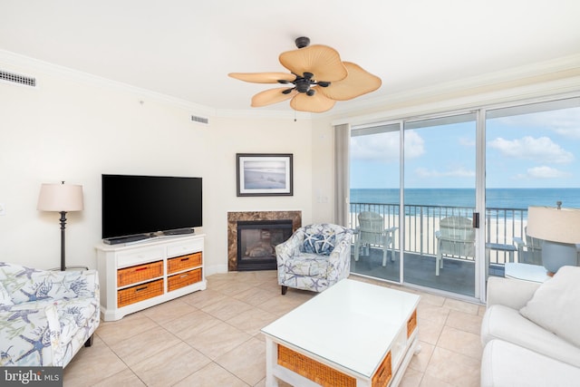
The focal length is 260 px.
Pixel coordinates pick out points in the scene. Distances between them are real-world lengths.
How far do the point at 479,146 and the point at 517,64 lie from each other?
87 cm

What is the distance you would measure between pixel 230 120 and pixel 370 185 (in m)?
2.45

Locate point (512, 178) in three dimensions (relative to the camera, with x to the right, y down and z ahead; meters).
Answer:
(2.55, -0.17, 3.03)

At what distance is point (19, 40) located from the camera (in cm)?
225

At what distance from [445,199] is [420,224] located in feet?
1.88

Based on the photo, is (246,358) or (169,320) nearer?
(246,358)

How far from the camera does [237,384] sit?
1.86 metres

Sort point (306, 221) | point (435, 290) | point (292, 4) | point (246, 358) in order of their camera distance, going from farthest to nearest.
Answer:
point (306, 221) > point (435, 290) > point (246, 358) > point (292, 4)

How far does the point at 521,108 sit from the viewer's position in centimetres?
292

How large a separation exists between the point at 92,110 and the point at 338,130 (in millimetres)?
3201

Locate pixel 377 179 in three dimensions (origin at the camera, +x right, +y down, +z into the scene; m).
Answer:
(1.32, -0.20, 3.98)

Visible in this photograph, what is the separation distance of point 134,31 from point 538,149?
4.14 metres

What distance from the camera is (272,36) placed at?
2197 millimetres

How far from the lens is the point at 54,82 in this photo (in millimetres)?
2734

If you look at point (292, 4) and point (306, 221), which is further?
point (306, 221)

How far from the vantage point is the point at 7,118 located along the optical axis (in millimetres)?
2475

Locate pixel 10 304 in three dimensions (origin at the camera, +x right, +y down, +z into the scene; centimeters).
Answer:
(-217, 86, 205)

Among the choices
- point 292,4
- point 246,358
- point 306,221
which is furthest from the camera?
point 306,221

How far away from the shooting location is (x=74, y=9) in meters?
1.86

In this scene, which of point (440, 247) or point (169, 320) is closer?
point (169, 320)

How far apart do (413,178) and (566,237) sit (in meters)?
1.74

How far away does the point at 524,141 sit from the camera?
297cm

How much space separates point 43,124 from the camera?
267 cm
